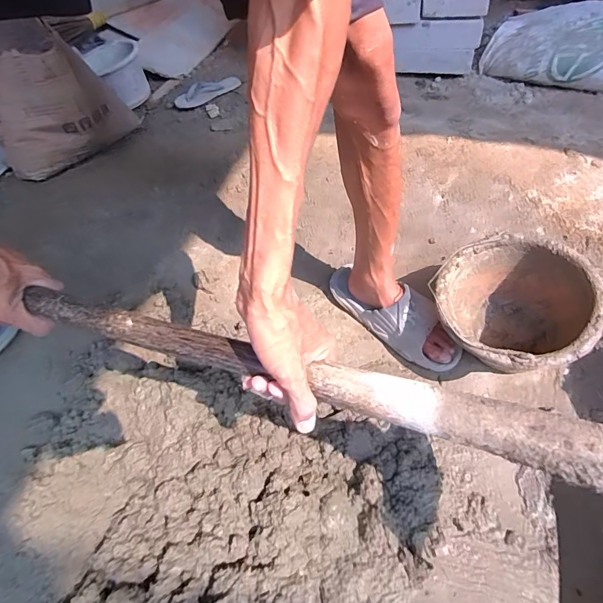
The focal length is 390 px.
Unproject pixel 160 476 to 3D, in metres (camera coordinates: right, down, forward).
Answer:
(-0.204, 0.251, 0.633)

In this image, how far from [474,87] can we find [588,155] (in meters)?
0.475

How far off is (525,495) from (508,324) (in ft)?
0.990

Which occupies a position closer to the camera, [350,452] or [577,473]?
[577,473]

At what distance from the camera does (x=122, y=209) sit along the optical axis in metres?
1.058

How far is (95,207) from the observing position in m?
1.079

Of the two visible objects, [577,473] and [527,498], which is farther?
[527,498]

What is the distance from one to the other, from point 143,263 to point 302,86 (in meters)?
0.771

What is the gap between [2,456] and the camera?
0.700 metres

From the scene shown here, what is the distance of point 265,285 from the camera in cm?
33.8

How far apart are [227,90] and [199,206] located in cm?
69.6

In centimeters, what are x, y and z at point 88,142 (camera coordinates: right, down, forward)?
(-58.7, -45.1, 108.7)

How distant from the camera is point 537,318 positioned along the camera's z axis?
2.379 feet

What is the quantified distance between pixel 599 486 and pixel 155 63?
6.072 ft

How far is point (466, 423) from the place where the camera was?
31.9 cm

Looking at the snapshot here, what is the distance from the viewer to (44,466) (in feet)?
2.266

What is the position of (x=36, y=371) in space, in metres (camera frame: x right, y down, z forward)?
(-0.480, 0.118, 0.782)

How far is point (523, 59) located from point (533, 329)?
973 mm

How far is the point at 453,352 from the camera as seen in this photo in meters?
0.742

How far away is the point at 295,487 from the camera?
0.580 m

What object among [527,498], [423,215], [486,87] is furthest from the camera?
[486,87]

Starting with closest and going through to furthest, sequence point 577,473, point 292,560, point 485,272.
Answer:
point 577,473 < point 292,560 < point 485,272

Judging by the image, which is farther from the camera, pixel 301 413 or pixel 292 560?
pixel 292 560
